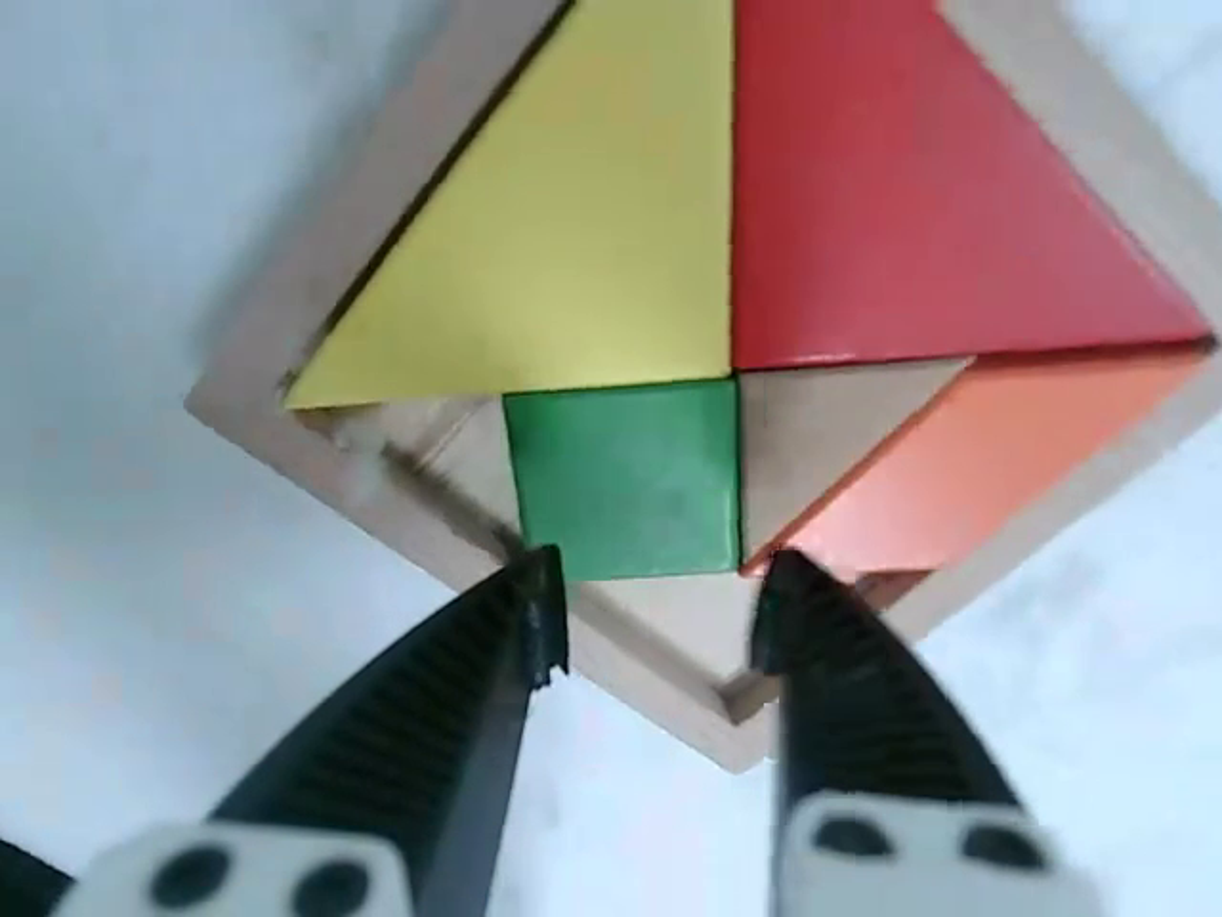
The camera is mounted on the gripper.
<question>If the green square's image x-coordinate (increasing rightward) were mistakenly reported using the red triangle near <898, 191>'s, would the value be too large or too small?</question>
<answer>too large</answer>
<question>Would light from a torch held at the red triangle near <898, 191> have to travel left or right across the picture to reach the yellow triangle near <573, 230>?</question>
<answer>left</answer>
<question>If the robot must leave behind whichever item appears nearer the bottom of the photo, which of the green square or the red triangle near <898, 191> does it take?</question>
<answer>the red triangle</answer>
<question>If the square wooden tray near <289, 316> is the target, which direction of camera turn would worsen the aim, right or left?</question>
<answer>right</answer>
